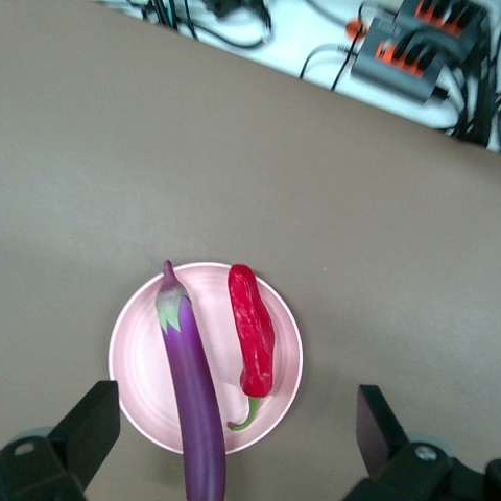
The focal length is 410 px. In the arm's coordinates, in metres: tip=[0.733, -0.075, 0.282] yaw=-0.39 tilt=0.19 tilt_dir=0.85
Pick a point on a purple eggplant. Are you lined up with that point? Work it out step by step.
Purple eggplant: at (201, 427)
Where the gripper would land: (240, 340)
Error right in the picture ≈ -0.038 m
Error up in the picture ≈ -0.081 m
Picture right, in the arm's axes = (cos(yaw), sin(yaw)) = (cos(-0.39), sin(-0.39)) = (0.925, -0.380)
Picture up, in the arm's axes = (-sin(yaw), cos(yaw)) = (0.380, 0.925)
Move = error right × picture right + error up × picture up = -0.038 × (0.925, -0.380) + (-0.081) × (0.380, 0.925) = (-0.066, -0.060) m
Target = tip + move = (0.733, -0.075) + (-0.066, -0.060) = (0.667, -0.135) m
Length of the move = √((-0.066)² + (-0.060)²) = 0.089 m
Lined up (within 0.02 m)? 0.089 ≥ 0.02, so no
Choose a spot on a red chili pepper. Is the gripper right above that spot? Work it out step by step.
Red chili pepper: at (255, 329)
Where the gripper would land: (240, 340)
Error right in the picture ≈ 0.014 m
Error up in the picture ≈ 0.010 m
Picture right, in the arm's axes = (cos(yaw), sin(yaw)) = (cos(-0.39), sin(-0.39)) = (0.925, -0.380)
Picture up, in the arm's axes = (-sin(yaw), cos(yaw)) = (0.380, 0.925)
Move = error right × picture right + error up × picture up = 0.014 × (0.925, -0.380) + 0.010 × (0.380, 0.925) = (0.017, 0.004) m
Target = tip + move = (0.733, -0.075) + (0.017, 0.004) = (0.750, -0.071) m
Length of the move = √(0.017² + 0.004²) = 0.017 m
Lined up (within 0.02 m)? 0.017 < 0.02, so yes
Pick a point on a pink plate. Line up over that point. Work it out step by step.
Pink plate: at (137, 355)
Where the gripper would land: (240, 340)
Error right in the picture ≈ -0.110 m
Error up in the picture ≈ -0.018 m
Picture right, in the arm's axes = (cos(yaw), sin(yaw)) = (cos(-0.39), sin(-0.39)) = (0.925, -0.380)
Picture up, in the arm's axes = (-sin(yaw), cos(yaw)) = (0.380, 0.925)
Move = error right × picture right + error up × picture up = -0.110 × (0.925, -0.380) + (-0.018) × (0.380, 0.925) = (-0.109, 0.025) m
Target = tip + move = (0.733, -0.075) + (-0.109, 0.025) = (0.624, -0.050) m
Length of the move = √((-0.109)² + 0.025²) = 0.112 m
Lined up already (within 0.02 m)? 0.112 ≥ 0.02, so no
